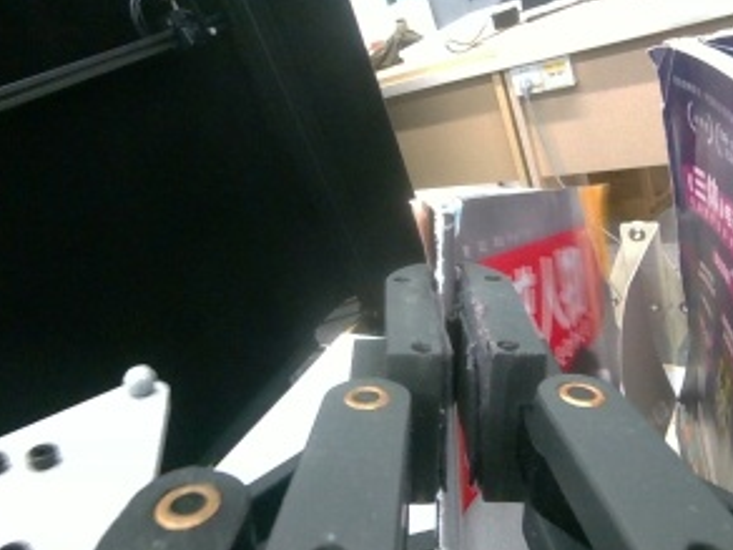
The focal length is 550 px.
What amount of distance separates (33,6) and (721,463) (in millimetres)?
1355

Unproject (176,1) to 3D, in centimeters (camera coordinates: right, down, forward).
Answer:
(-43.7, -63.5, 127.8)

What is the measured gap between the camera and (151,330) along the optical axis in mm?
1323

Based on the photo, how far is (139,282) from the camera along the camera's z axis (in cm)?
129.3

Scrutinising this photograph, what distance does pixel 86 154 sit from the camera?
119.0 cm

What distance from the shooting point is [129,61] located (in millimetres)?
1232

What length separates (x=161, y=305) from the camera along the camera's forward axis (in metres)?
1.339

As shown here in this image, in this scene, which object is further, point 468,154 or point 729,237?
point 468,154

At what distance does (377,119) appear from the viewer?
1417 mm

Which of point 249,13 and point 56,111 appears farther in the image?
point 249,13

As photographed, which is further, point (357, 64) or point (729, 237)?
point (357, 64)

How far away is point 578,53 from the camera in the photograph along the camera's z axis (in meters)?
1.377

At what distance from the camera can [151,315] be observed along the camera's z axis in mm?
1321

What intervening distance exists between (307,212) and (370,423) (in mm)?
1624

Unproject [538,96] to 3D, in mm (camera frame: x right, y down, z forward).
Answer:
(485, -501, 1506)

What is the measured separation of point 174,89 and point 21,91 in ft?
1.103

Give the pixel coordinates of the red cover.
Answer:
(545,297)

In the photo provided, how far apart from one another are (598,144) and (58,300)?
139.8 cm
